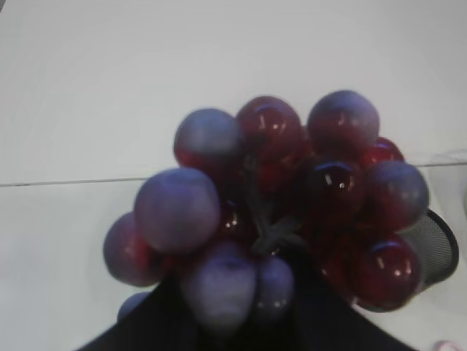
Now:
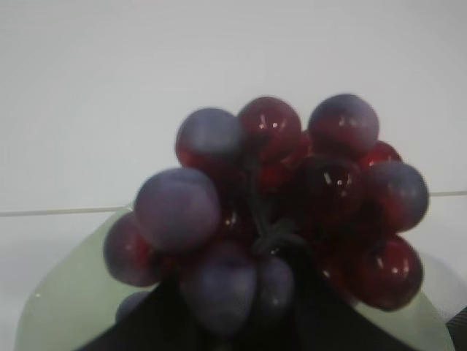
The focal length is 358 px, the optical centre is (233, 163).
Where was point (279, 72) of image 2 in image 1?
[266, 76]
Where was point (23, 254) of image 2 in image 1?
[113, 206]
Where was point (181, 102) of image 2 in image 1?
[197, 102]
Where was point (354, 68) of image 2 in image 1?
[323, 72]
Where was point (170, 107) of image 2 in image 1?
[189, 106]
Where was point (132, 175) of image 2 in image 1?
[169, 157]
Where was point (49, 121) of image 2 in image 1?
[109, 118]
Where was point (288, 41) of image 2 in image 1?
[275, 46]
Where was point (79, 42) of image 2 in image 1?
[116, 49]
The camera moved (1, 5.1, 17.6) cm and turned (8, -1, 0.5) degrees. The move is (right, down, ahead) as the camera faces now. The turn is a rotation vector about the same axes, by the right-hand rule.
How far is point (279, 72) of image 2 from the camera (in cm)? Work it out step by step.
In image 1: (266, 76)
Lens distortion: small
Without the rotation = (266, 76) rotated by (-8, 1, -0.5) degrees = (271, 127)
Parallax in y = 127 - 72 = 55 px
Pixels from centre = 127 - 163 = -36 px
Depth = (focal length × move down - pixels from centre × move ahead) / parallax = (358 × 5.1 - (-36) × 17.6) / 55 = (1825.8 - (-633.6)) / 55 = 2459.4 / 55 = 44.7 cm
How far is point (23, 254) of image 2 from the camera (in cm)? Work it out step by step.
In image 1: (113, 206)
Lens distortion: small
Without the rotation = (113, 206) rotated by (-8, 1, -0.5) degrees = (117, 259)
Parallax in x = 117 - 23 = 94 px
Pixels from centre = 117 - 233 = -116 px
Depth = (focal length × move right - pixels from centre × move ahead) / parallax = (358 × 1 - (-116) × 17.6) / 94 = (358 - (-2041.6)) / 94 = 2399.6 / 94 = 25.5 cm
